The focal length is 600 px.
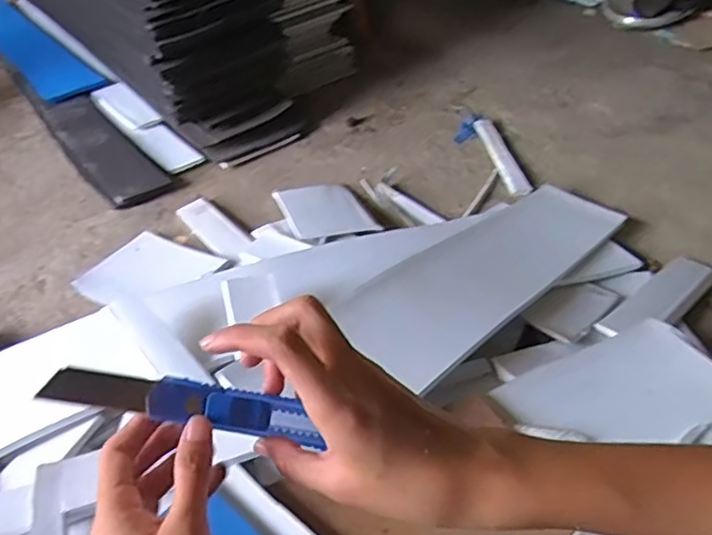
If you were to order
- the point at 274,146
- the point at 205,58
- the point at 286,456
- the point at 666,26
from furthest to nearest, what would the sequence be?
the point at 666,26
the point at 274,146
the point at 205,58
the point at 286,456

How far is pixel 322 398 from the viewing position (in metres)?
0.262

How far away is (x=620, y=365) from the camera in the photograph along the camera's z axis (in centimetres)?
84.7

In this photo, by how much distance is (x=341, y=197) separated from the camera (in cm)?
118.8

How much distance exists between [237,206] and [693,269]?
82.1cm

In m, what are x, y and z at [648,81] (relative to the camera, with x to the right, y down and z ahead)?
(0.678, -0.432, 1.462)

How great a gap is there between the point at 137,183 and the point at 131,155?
12.2 cm

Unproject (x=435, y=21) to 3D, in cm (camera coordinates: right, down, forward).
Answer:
(26.6, -82.5, 205.8)

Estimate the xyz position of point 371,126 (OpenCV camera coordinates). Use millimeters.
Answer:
(36, -334, 1438)

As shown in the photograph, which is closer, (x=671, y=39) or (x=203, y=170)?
(x=203, y=170)

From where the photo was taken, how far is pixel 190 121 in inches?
51.17

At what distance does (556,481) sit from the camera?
27.2cm

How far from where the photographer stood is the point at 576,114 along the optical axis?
1482 mm

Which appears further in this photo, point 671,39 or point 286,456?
point 671,39

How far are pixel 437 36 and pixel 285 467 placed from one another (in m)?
2.018

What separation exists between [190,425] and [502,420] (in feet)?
1.747

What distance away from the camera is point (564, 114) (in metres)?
1.488

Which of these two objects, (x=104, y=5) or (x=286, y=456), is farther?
(x=104, y=5)

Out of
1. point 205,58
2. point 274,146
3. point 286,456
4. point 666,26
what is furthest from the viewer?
point 666,26

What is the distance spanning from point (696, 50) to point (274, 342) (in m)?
1.818

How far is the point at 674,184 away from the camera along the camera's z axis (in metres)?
1.225

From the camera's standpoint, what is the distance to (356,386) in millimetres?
270

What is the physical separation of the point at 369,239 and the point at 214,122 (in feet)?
1.585
